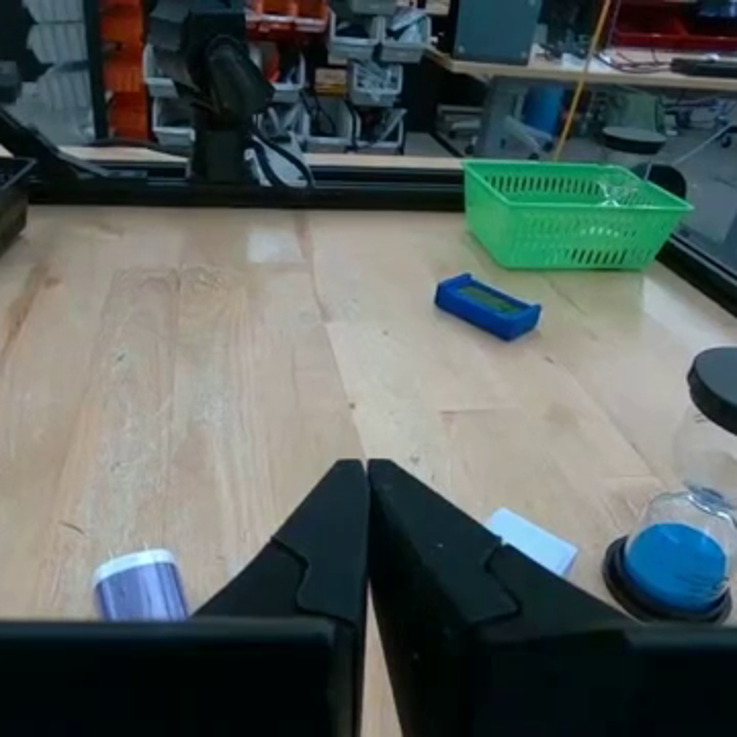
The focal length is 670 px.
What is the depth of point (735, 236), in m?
2.669
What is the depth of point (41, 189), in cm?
57.5
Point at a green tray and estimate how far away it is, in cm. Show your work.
Position in the image: (561, 215)
Endpoints: (468, 213), (678, 220)
Span in pixels = sqrt((678 - 468)**2 + (220 - 213)**2) = 210 px
Real span ~ 15.8 cm
Distance = focal length * real span / span in pixels = 670 * 15.8 / 210 = 50.4 cm
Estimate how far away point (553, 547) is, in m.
0.260
